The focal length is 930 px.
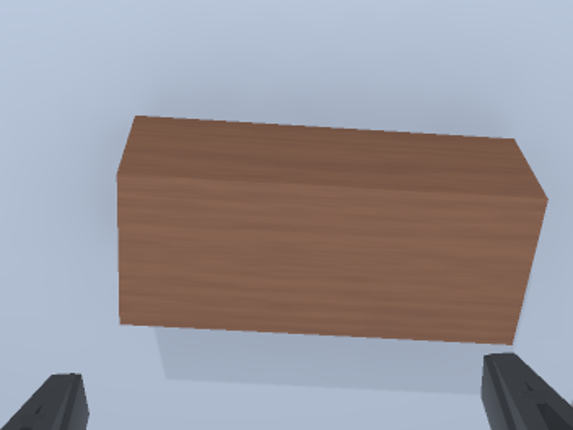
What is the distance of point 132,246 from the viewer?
19.7 centimetres

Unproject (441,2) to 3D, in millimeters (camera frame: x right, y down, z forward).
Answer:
(34, -46, 204)

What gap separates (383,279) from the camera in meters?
0.20

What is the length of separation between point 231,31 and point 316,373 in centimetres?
9.8

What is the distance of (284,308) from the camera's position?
20.5cm

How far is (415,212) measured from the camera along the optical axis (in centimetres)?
19.4

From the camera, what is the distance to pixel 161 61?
210 mm

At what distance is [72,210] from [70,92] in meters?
0.03

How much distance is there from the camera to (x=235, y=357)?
0.819 feet

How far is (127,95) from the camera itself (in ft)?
0.70

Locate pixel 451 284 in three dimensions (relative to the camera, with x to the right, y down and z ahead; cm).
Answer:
(3.6, 1.5, 20.3)

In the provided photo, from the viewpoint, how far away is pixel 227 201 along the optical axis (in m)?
0.19
